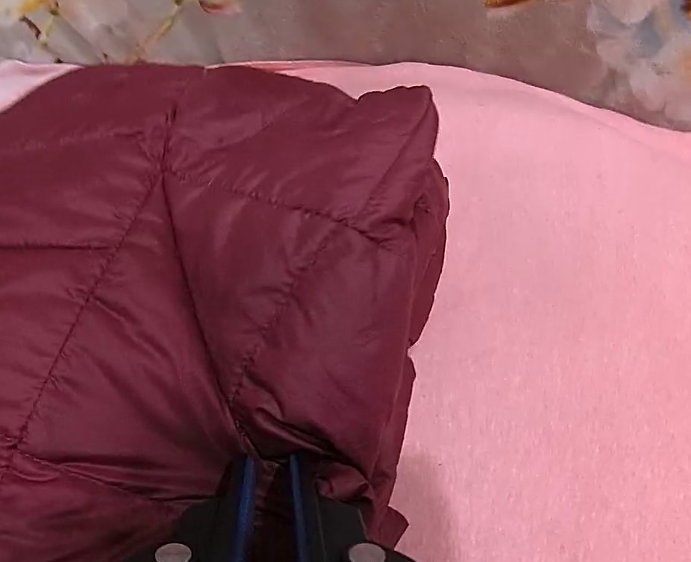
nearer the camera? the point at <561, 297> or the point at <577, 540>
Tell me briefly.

It looks like the point at <577, 540> is nearer.

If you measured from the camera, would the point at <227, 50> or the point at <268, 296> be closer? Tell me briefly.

Closer: the point at <268, 296>

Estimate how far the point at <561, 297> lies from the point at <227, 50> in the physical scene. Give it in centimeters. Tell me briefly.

I get 37.9 cm.

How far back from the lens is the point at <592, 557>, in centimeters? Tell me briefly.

11.4 cm or so.

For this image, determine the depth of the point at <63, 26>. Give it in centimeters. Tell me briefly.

38.9 cm.

